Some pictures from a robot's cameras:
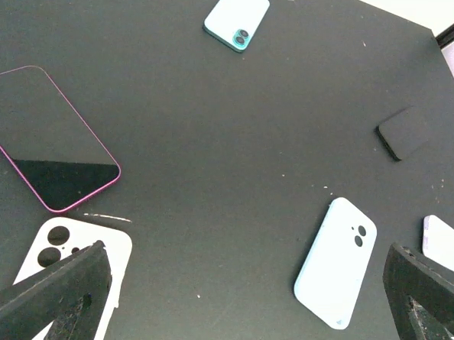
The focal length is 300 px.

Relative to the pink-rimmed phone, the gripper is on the right.
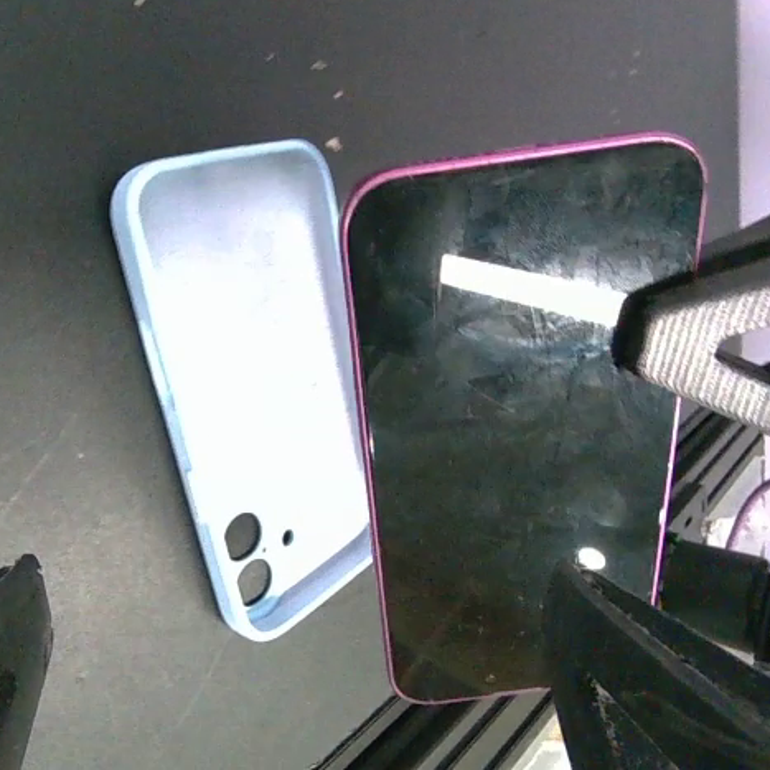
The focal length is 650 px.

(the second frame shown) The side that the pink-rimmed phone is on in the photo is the right.
